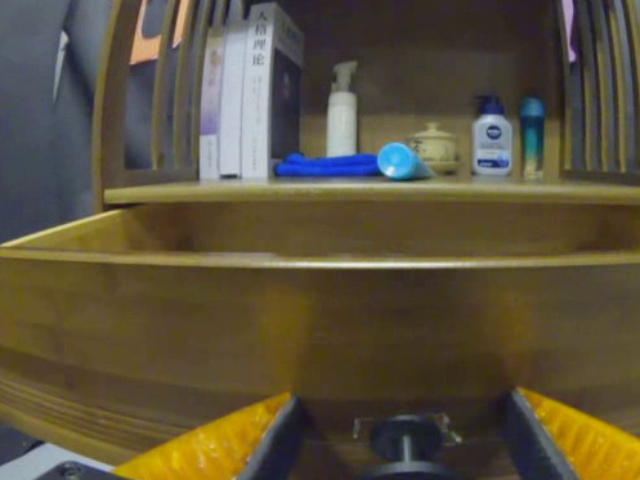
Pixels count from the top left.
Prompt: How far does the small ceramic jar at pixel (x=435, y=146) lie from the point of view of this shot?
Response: Approximately 52.7 cm.

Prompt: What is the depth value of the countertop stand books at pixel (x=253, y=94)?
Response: Close to 47.9 cm.

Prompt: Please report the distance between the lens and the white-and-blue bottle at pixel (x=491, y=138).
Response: Looks like 54.5 cm.

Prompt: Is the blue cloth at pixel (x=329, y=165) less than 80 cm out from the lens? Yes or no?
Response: yes

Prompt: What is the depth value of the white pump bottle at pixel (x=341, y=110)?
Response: Its depth is about 57.4 cm.

